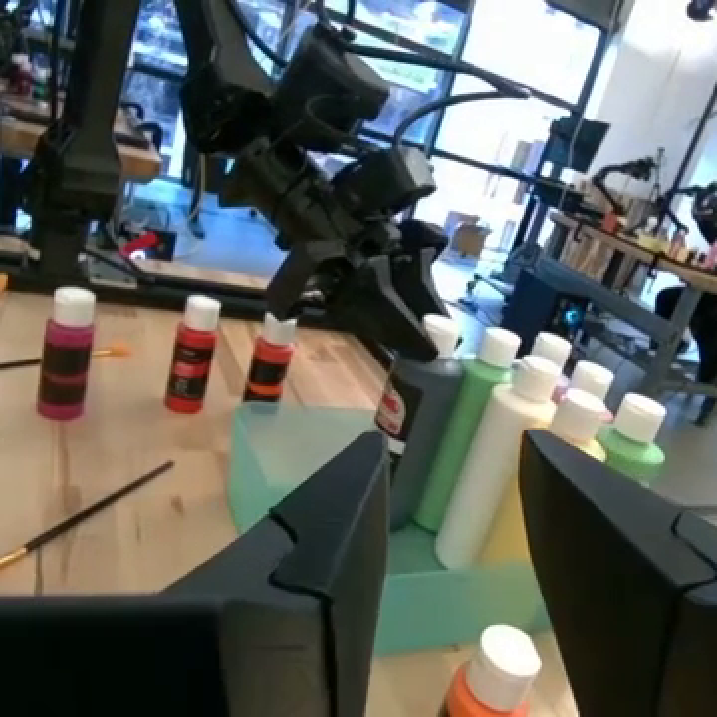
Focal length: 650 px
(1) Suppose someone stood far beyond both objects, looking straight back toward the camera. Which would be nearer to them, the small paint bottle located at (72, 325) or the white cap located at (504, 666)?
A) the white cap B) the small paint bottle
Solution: B
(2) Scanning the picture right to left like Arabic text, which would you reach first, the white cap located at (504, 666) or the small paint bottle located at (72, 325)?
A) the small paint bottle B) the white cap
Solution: B
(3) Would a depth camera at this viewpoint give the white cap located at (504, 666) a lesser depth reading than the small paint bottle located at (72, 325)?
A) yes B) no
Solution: A
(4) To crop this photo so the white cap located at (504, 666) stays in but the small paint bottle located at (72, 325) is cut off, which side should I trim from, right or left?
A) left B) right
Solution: A
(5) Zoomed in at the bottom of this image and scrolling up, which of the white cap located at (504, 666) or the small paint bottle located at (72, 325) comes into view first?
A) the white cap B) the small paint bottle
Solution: A
